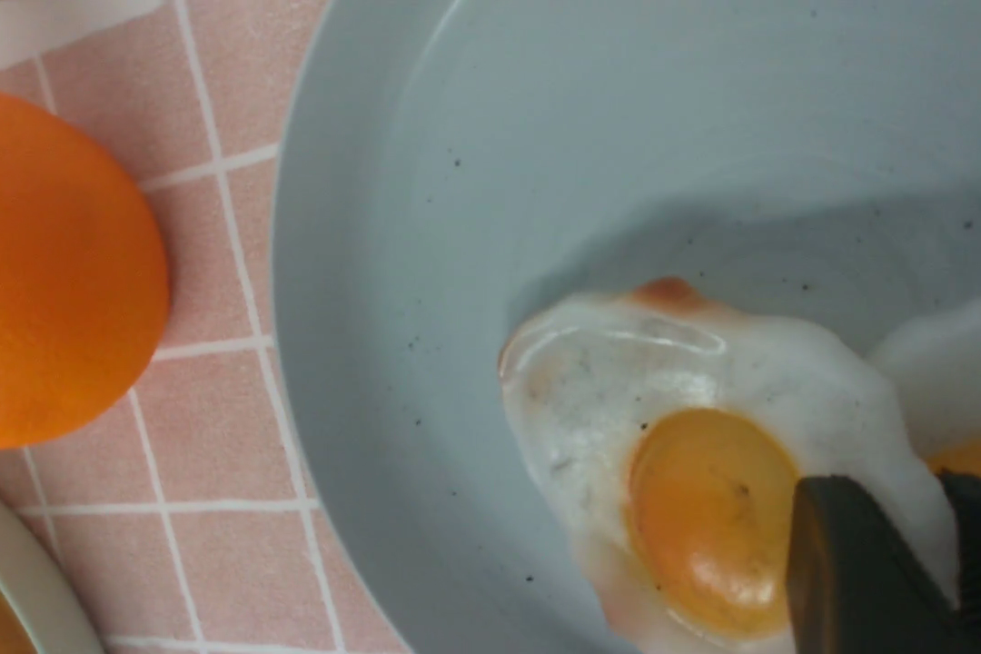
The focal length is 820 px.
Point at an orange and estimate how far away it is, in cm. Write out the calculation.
Location: (65, 252)
Edges: (68, 125), (68, 431)
Size in the image = 431 - 125 = 306 px
Physical size: about 6.7 cm
Distance = focal length * physical size / size in the image = 820 * 6.7 / 306 = 18.0 cm
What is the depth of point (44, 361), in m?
0.168
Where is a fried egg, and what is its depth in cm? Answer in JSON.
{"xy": [683, 402], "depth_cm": 13.4}
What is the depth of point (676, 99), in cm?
14.5
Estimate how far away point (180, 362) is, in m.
0.210
